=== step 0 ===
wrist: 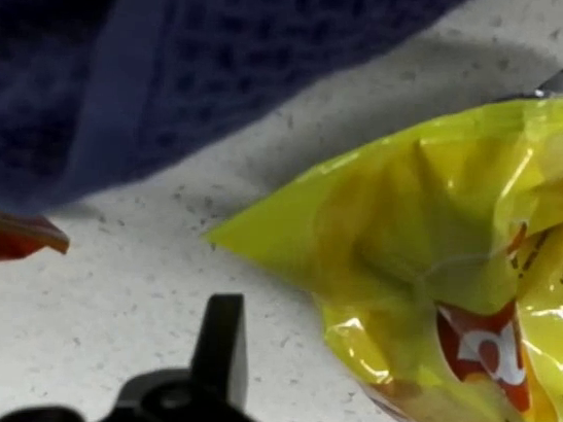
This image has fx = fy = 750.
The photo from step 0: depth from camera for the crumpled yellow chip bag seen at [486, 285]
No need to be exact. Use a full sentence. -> The camera is separated from the crumpled yellow chip bag seen at [486, 285] by 18 centimeters.
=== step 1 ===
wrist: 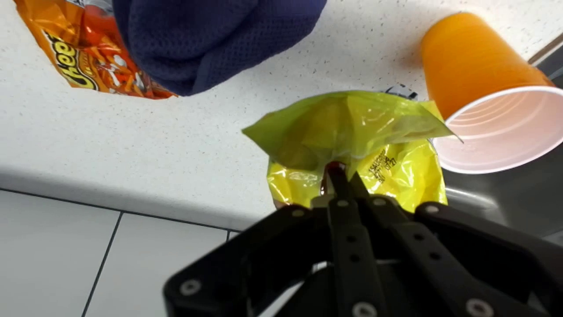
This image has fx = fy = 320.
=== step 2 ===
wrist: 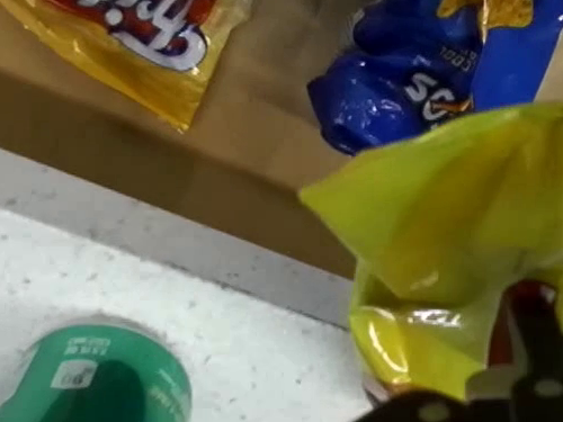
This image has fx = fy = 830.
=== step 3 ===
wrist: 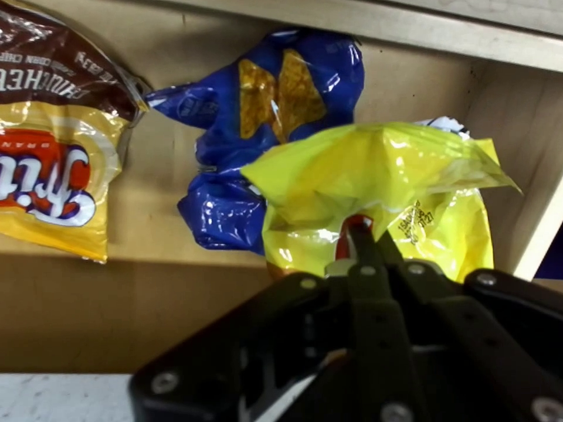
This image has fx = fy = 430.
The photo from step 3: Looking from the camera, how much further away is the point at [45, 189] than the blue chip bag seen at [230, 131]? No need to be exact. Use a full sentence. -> Relative to the blue chip bag seen at [230, 131], the point at [45, 189] is further back by 4 centimeters.
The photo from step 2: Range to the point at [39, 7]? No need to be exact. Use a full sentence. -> Relative to the camera, the point at [39, 7] sits at a depth of 36 centimeters.
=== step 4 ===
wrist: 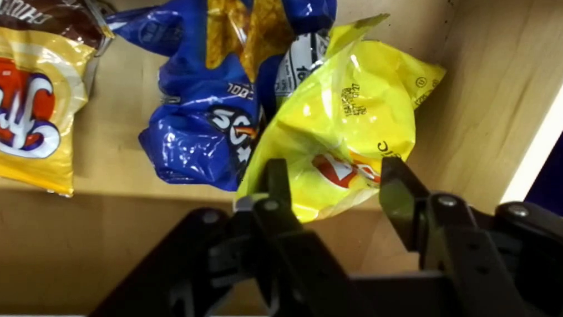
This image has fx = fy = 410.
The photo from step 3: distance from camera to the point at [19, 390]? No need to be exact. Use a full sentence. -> The scene depth at the point at [19, 390] is 17 centimeters.
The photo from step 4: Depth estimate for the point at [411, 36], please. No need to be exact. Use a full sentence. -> The range from the camera to the point at [411, 36] is 24 centimeters.
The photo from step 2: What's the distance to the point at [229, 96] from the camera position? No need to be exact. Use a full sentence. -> The z-distance from the camera to the point at [229, 96] is 39 centimeters.
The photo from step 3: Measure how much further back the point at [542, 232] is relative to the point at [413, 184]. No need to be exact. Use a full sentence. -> The difference in camera distance, the point at [542, 232] minus the point at [413, 184], is 5 centimeters.
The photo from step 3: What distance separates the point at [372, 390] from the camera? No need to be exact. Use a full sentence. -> Relative to the camera, the point at [372, 390] sits at a depth of 7 centimeters.
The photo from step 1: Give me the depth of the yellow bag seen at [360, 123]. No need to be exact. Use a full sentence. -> Measured from the camera, the yellow bag seen at [360, 123] is 15 centimeters away.
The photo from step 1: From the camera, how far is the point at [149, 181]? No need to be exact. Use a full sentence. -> In camera coordinates, the point at [149, 181] has a depth of 53 centimeters.
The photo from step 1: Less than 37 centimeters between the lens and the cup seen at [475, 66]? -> yes
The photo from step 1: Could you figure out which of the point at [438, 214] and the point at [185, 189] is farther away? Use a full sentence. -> Between the point at [438, 214] and the point at [185, 189], the more distant from the lens is the point at [185, 189].
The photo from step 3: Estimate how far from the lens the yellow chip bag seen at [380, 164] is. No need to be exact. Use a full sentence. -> The yellow chip bag seen at [380, 164] is at a depth of 15 centimeters.
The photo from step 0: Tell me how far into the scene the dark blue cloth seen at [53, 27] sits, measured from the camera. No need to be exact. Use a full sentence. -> Along the camera's viewing axis, the dark blue cloth seen at [53, 27] is 10 centimeters out.
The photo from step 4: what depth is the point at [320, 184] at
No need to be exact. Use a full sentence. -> From the lens, the point at [320, 184] is about 18 centimeters away.
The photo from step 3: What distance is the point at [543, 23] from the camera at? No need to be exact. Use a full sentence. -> Relative to the camera, the point at [543, 23] sits at a depth of 15 centimeters.
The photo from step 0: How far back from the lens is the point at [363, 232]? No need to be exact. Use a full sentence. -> Along the camera's viewing axis, the point at [363, 232] is 19 centimeters out.
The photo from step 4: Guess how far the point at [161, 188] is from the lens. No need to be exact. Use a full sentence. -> The estimated depth of the point at [161, 188] from the camera is 26 centimeters.
